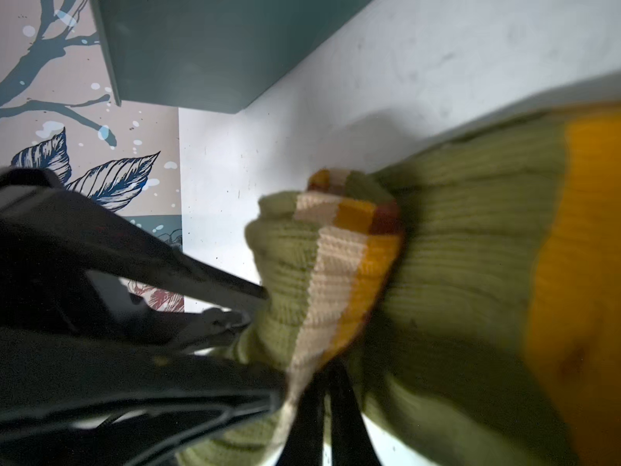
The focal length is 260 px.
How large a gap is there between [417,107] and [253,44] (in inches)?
3.21

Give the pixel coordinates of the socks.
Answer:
(460,262)

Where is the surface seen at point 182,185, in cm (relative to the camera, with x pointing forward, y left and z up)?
(58.6, 27.5, 9.8)

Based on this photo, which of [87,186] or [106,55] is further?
[87,186]

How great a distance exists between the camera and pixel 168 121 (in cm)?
64.9

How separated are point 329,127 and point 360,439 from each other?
109mm

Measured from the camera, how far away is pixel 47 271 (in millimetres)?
80

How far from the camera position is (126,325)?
0.321 feet

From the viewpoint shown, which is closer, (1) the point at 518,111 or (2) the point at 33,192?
(1) the point at 518,111

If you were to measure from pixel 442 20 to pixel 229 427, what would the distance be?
0.120 meters

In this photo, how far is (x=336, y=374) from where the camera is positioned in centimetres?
8.4

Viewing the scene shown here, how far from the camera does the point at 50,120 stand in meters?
0.550

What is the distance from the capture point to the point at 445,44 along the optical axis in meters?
0.071

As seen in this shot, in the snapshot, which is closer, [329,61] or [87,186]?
[329,61]

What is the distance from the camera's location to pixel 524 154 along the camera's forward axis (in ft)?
0.160

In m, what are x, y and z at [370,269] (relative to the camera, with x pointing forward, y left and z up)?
(0.065, -0.015, -0.009)

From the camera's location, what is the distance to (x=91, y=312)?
0.089 metres

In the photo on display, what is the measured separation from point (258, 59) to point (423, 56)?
86 millimetres
